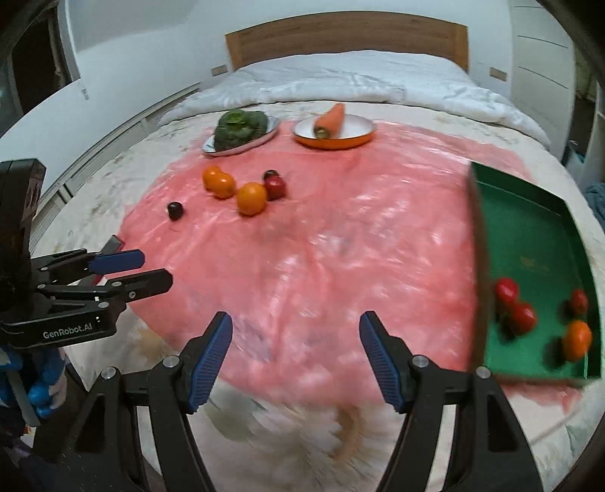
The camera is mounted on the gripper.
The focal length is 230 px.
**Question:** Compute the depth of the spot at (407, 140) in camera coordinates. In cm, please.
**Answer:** 37.5 cm

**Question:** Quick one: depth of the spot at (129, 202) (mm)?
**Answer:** 414 mm

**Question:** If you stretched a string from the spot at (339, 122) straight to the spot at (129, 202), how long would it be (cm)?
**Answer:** 47.9 cm

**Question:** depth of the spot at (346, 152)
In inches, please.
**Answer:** 14.8 in

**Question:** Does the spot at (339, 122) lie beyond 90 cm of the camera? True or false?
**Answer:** false

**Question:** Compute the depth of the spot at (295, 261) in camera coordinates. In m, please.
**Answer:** 0.234 m

